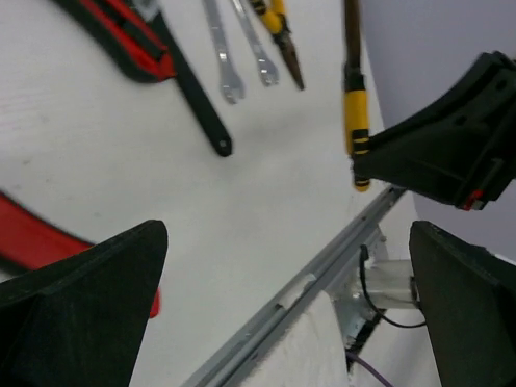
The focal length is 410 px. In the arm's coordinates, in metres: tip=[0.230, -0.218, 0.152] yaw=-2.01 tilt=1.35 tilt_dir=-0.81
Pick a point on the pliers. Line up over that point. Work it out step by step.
Pliers: at (273, 17)
Spot straight below the gripper: (53, 252)
Offset right in the image ≈ 0.186 m
Offset up in the image ≈ 0.271 m
Image right, in the arm's axes = (cos(yaw), sin(yaw)) = (cos(-2.01), sin(-2.01)) = (-0.425, -0.905)
Image up, in the arm's axes = (-sin(yaw), cos(yaw)) = (0.905, -0.425)
Move = offset right × image right + offset up × image up = 0.186 × (-0.425, -0.905) + 0.271 × (0.905, -0.425) = (0.166, -0.284) m
Goal = tip + move = (0.230, -0.218) + (0.166, -0.284) = (0.396, -0.502) m
Distance to move = √(0.166² + (-0.284)²) = 0.329 m
Lined up to begin with (within 0.02 m)? 0.329 ≥ 0.02, so no
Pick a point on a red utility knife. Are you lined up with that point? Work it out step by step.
Red utility knife: at (2, 228)
Spot straight below the gripper: (53, 252)
Offset right in the image ≈ -0.035 m
Offset up in the image ≈ 0.008 m
Image right, in the arm's axes = (cos(yaw), sin(yaw)) = (cos(-2.01), sin(-2.01)) = (-0.425, -0.905)
Image up, in the arm's axes = (-sin(yaw), cos(yaw)) = (0.905, -0.425)
Move = offset right × image right + offset up × image up = -0.035 × (-0.425, -0.905) + 0.008 × (0.905, -0.425) = (0.022, 0.028) m
Goal = tip + move = (0.230, -0.218) + (0.022, 0.028) = (0.252, -0.190) m
Distance to move = √(0.022² + 0.028²) = 0.036 m
Lined up (within 0.02 m)? 0.036 ≥ 0.02, so no
